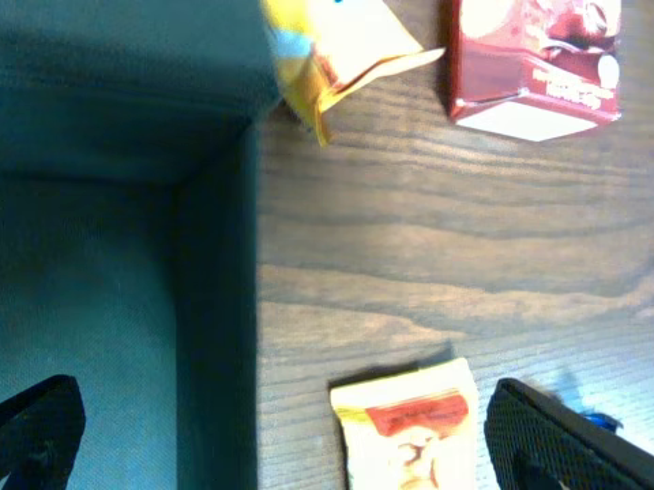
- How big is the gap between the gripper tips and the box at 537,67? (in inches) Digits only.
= 6.6
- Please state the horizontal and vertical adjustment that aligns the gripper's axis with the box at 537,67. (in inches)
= 4.0 right, then 2.3 up
